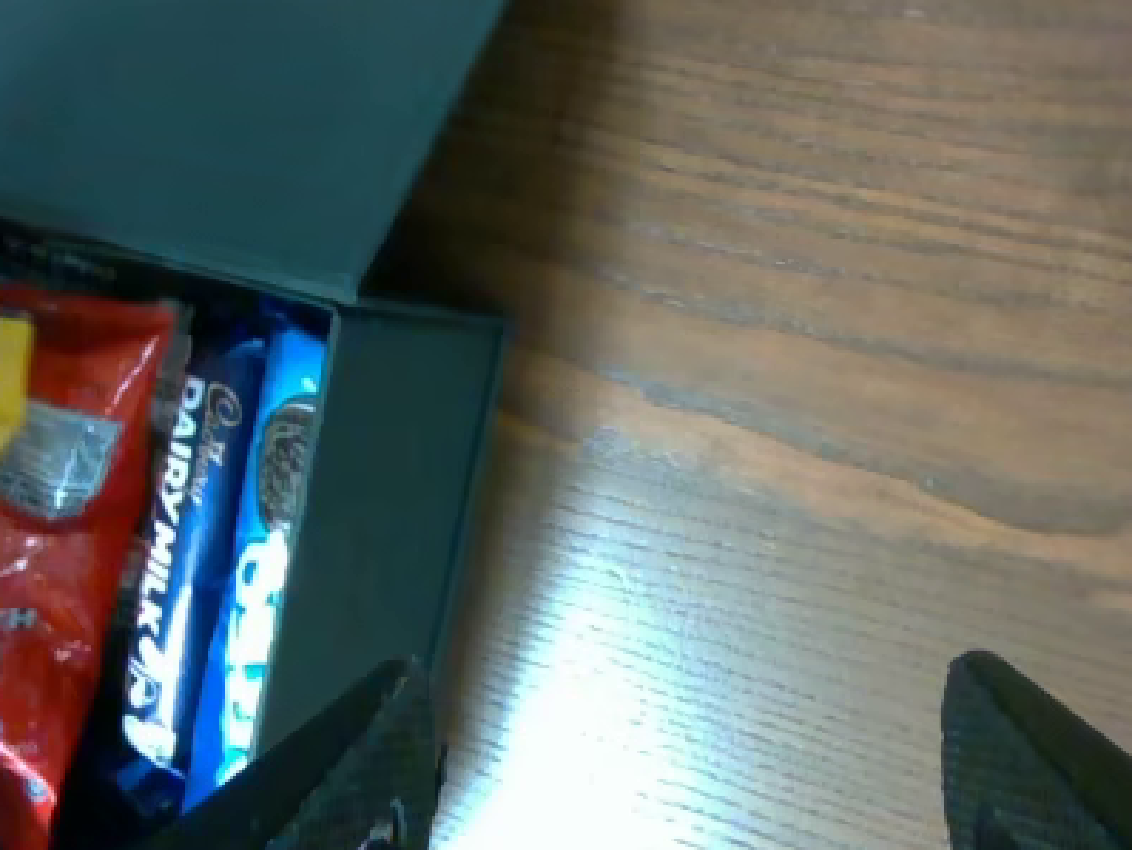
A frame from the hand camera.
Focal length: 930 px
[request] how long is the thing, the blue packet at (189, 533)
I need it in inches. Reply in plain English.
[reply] Maybe 5.3 inches.
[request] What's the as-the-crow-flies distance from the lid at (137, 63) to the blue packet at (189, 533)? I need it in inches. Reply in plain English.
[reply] I get 4.7 inches.
